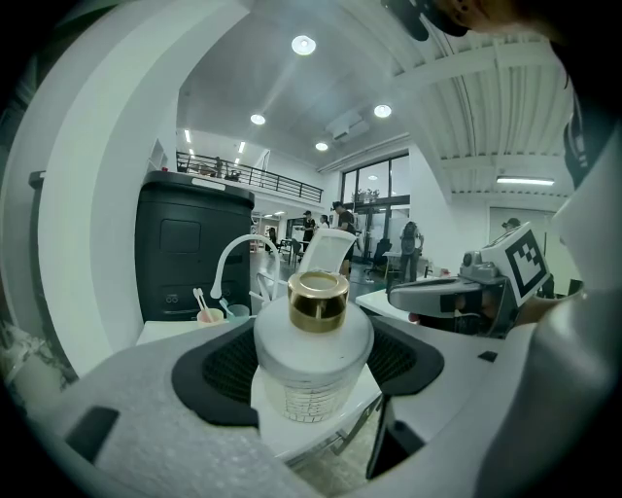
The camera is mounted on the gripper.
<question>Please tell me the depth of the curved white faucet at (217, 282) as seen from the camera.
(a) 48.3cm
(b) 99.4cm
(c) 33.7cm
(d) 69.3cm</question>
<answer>(c) 33.7cm</answer>
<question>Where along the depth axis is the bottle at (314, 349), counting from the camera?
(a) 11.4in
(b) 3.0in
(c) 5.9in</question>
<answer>(b) 3.0in</answer>
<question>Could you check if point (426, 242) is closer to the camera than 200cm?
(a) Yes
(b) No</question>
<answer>(b) No</answer>
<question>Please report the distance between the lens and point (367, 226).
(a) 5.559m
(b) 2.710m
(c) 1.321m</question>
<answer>(a) 5.559m</answer>
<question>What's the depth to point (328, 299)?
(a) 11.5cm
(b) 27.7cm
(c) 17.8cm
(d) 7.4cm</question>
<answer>(d) 7.4cm</answer>
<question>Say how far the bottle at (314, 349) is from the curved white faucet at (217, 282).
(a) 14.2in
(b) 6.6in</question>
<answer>(a) 14.2in</answer>
